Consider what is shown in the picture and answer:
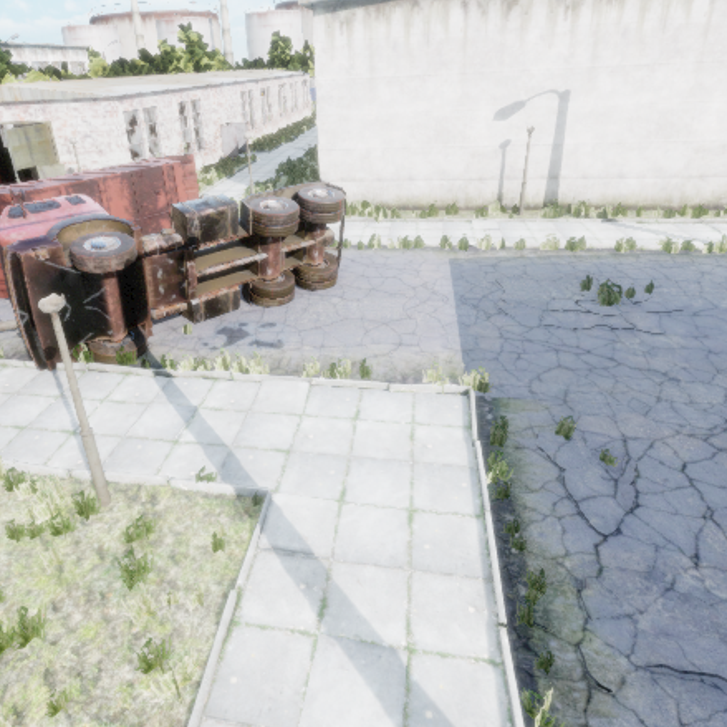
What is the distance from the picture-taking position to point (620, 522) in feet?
25.9

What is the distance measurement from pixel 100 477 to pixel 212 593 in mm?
2434

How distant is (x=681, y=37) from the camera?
18.4 m

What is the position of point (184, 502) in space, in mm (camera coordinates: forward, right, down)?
(7964, -2700, 2036)

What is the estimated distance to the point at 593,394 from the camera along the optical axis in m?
10.5

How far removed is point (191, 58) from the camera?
6450cm

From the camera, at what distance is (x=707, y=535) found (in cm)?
774

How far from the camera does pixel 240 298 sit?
14.4 metres

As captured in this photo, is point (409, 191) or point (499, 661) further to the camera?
point (409, 191)

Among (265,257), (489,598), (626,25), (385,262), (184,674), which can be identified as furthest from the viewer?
(626,25)

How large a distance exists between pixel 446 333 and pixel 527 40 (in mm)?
13285

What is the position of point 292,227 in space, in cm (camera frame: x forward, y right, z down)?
(1278, -180, -342)

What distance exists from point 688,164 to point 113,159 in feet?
80.1

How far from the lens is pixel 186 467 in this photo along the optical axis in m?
8.60

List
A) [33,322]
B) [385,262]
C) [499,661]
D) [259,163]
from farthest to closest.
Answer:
1. [259,163]
2. [385,262]
3. [33,322]
4. [499,661]

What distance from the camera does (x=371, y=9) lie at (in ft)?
60.7

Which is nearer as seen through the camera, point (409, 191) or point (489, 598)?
point (489, 598)

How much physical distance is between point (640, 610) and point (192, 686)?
5.04m

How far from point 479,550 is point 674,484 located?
3.31 metres

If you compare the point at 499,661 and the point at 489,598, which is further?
the point at 489,598

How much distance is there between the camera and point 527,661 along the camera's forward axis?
6217 millimetres

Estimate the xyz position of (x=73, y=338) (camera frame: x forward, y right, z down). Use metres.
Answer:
(11.05, -6.38, -0.56)

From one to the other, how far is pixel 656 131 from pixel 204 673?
22.4m
